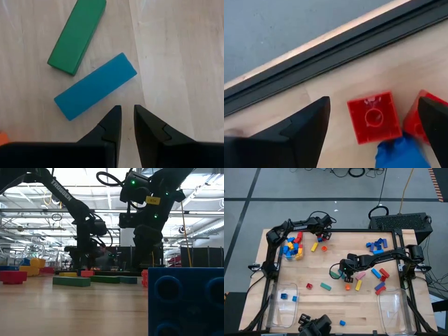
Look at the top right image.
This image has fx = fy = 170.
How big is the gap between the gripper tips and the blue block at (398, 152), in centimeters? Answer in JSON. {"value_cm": 3.4}
